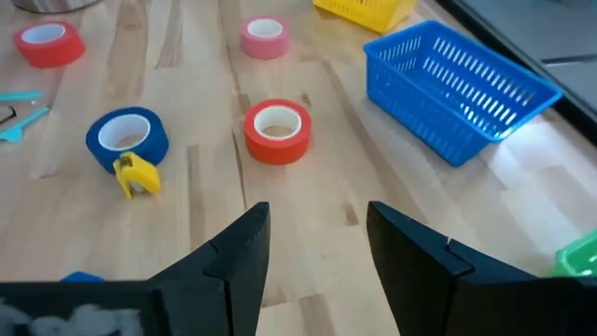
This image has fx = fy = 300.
Please tell me whether the spot at pixel 208,51 or the spot at pixel 310,152 is farther from the camera. the spot at pixel 208,51
What depth does the camera see the spot at pixel 390,105 at in inches? 12.2 inches
Quick one: the spot at pixel 222,122 or the spot at pixel 182,237, which is farther out from the camera? the spot at pixel 222,122
How far from the camera would you say the spot at pixel 335,271 is in inches? 8.7 inches
Distance of the spot at pixel 98,268 from camera < 4.4 inches? Reply YES or NO. NO
Compute the norm of the vector from the spot at pixel 222,122 to the spot at pixel 335,271. I need it in inches. 7.0 inches
I need the actual distance from the spot at pixel 182,237 to the spot at pixel 98,268, not the on-screen one. I need it in inches. 2.3 inches
